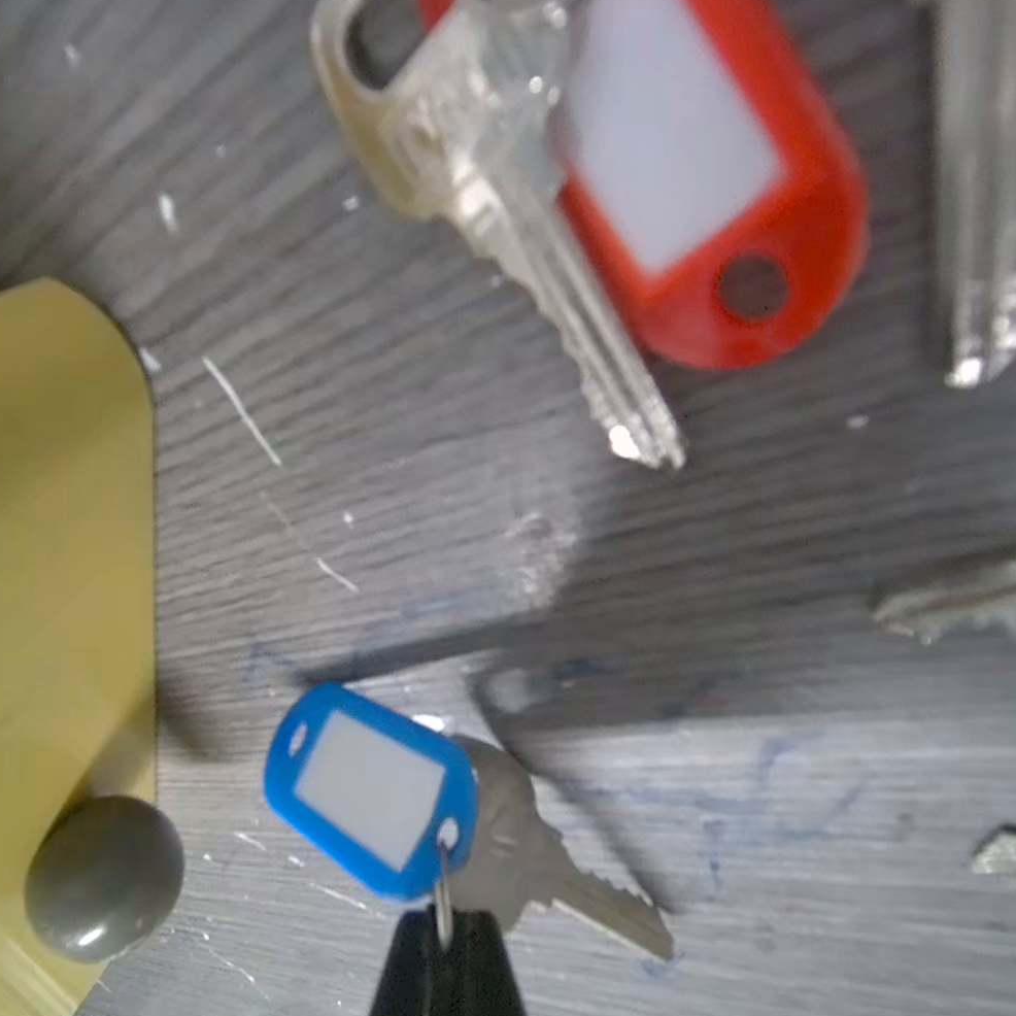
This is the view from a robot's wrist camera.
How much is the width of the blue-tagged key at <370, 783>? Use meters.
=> Around 0.023 meters.
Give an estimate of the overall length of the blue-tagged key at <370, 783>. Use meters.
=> Around 0.036 meters.
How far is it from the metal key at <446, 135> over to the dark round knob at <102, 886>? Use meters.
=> Around 0.134 meters.
